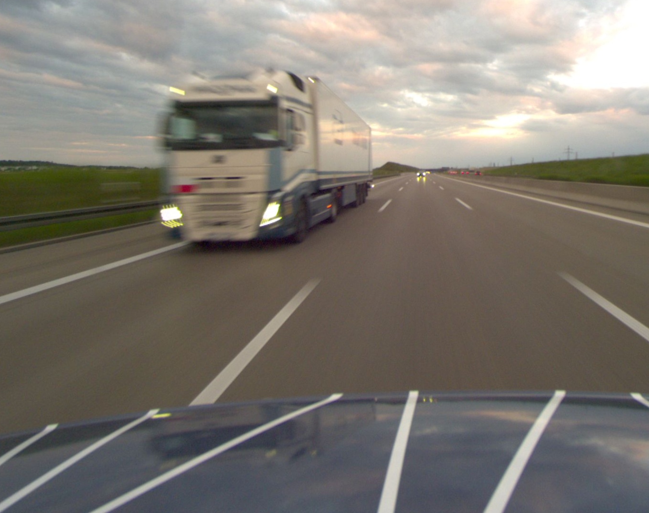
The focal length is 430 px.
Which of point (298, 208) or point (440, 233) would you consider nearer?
point (298, 208)

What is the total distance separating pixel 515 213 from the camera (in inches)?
594

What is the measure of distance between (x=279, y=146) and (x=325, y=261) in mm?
2413

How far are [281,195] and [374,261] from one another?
230 cm

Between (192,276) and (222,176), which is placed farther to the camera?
(222,176)

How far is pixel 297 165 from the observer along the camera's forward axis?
9.55 metres

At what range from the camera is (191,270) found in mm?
8485

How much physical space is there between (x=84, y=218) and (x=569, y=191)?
59.6 ft

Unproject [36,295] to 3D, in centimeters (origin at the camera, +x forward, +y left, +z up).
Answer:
(752, 403, -45)

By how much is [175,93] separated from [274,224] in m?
3.22

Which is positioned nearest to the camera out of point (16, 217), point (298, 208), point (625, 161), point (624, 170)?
point (298, 208)

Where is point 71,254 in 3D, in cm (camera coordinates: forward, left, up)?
(1107, 539, 18)

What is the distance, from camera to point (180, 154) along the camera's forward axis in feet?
29.5

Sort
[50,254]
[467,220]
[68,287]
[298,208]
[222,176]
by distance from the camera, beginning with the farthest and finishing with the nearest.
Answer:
[467,220] → [50,254] → [298,208] → [222,176] → [68,287]

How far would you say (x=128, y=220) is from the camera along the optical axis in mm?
15762

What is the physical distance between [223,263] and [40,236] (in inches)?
240

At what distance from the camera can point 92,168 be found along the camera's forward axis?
18.9 meters

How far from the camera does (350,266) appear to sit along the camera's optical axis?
25.9 feet

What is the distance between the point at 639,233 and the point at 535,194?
14.7 m

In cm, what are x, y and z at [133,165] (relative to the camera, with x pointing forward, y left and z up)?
(2069, 810, 408)

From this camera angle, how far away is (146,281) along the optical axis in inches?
312

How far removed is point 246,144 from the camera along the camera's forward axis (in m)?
8.80
